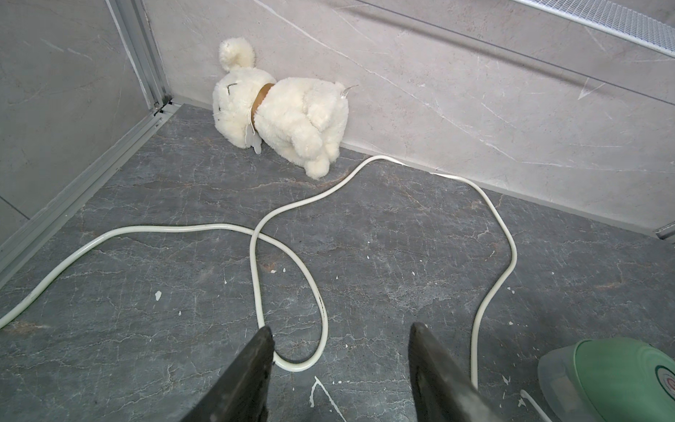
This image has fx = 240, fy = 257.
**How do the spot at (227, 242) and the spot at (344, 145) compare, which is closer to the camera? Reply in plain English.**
It's the spot at (227, 242).

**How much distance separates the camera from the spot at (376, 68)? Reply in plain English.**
Looks like 16.2 inches.

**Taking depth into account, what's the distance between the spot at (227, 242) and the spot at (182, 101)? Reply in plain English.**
I get 13.8 inches.

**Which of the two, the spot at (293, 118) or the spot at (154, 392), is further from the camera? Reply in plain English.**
The spot at (293, 118), by depth.

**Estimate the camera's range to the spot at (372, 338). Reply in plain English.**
Approximately 12.2 inches.

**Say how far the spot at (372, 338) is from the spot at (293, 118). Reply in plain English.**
Best guess: 12.0 inches.

